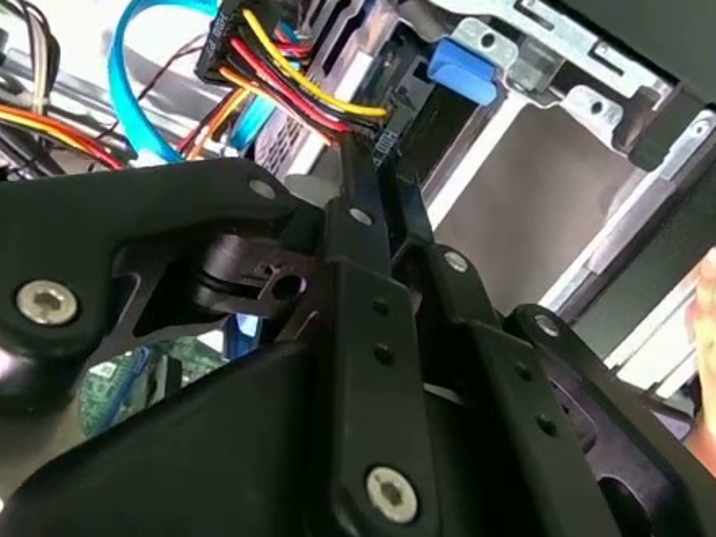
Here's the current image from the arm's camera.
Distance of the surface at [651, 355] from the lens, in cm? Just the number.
45.4
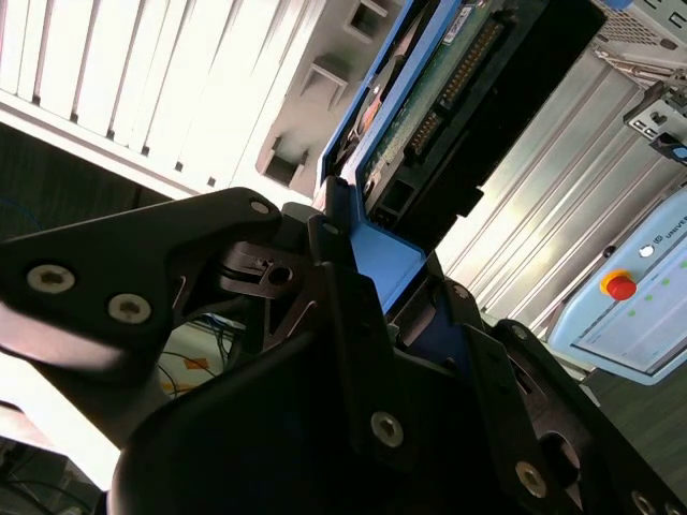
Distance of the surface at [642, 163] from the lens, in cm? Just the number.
48.3
